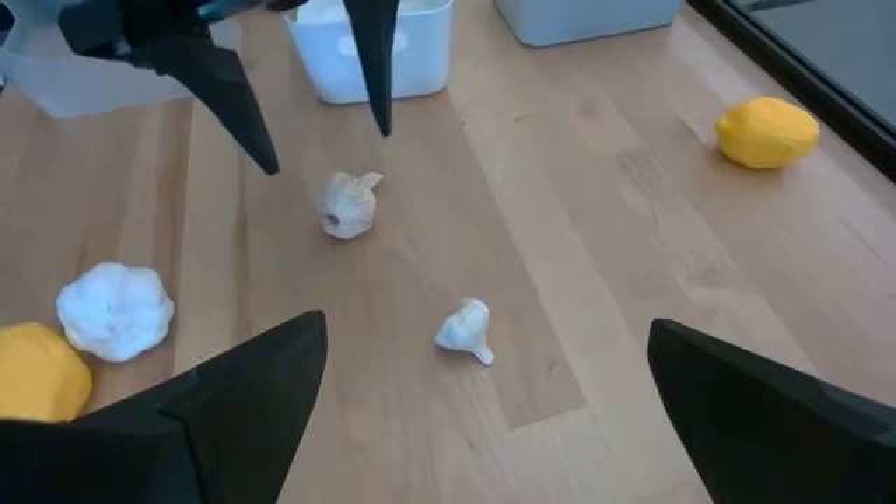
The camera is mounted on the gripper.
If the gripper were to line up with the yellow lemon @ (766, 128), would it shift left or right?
Right
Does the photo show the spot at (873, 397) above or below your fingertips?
Below
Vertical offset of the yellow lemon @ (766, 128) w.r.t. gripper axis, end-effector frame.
2.6 cm up
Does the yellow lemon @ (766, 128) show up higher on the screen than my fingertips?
Yes
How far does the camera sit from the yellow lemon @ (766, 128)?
33.2 cm
